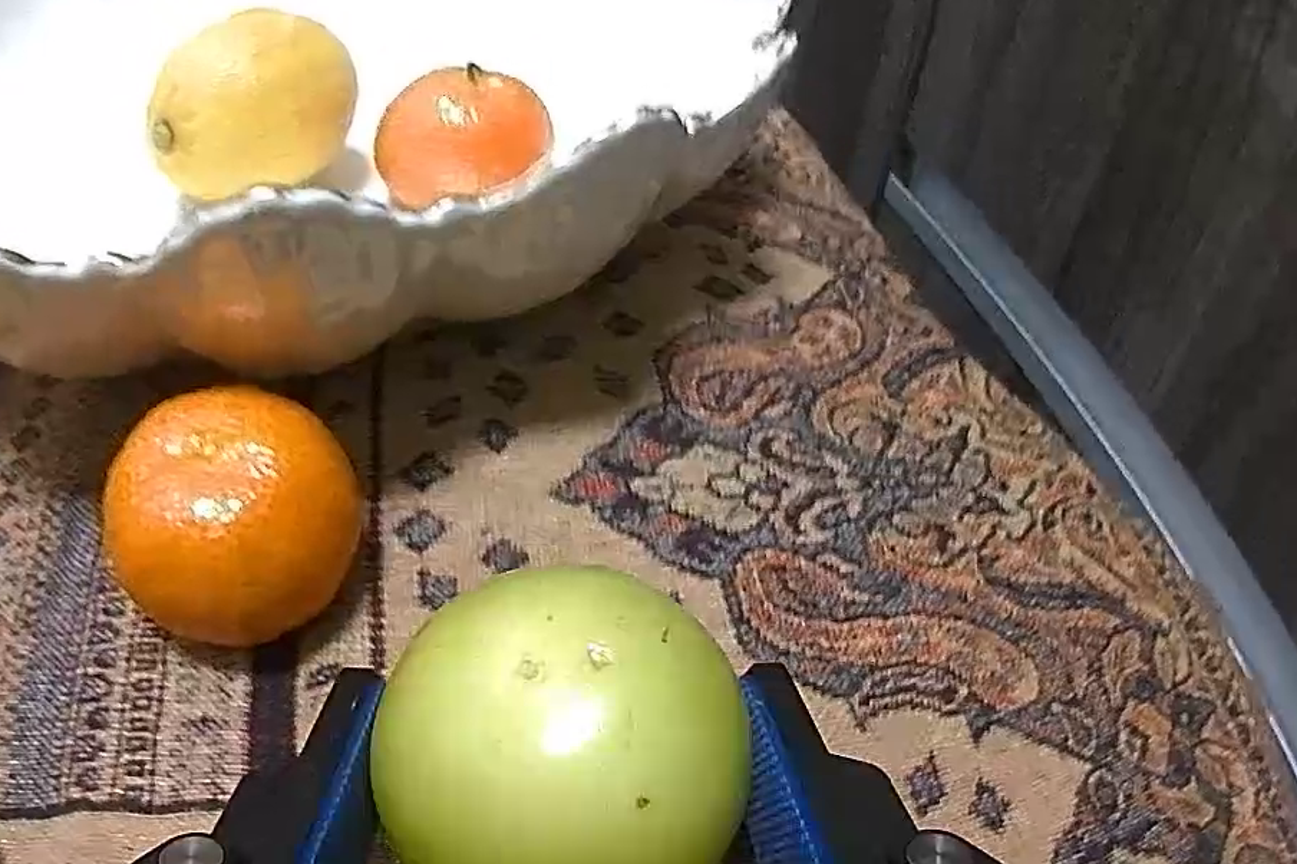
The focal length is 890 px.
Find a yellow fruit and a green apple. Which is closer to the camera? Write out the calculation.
Yellow fruit: at (256, 104), depth ≈ 19.2 cm
Green apple: at (558, 738), depth ≈ 8.8 cm
Comparison: 8.8 < 19.2
Closer: green apple
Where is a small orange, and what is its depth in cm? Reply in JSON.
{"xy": [231, 505], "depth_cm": 12.9}
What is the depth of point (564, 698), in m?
0.09
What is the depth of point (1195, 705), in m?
0.15
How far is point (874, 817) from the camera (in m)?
0.08
